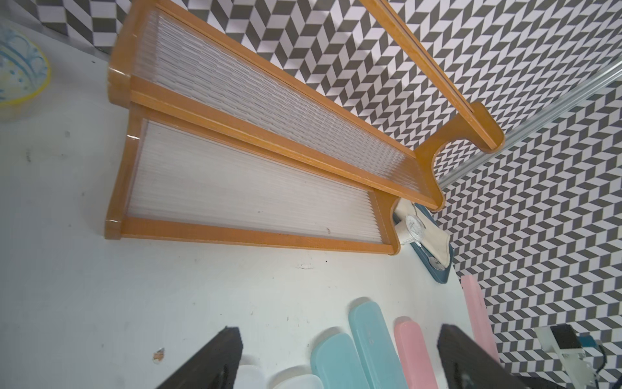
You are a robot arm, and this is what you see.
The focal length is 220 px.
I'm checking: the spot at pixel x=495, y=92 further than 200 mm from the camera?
yes

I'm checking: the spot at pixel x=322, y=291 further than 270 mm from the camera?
yes

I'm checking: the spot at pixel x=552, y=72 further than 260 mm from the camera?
yes

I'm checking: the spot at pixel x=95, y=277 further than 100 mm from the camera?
yes

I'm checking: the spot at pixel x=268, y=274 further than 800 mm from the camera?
no

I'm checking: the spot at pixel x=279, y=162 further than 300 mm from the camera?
yes

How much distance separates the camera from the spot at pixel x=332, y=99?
It's 484 mm away.

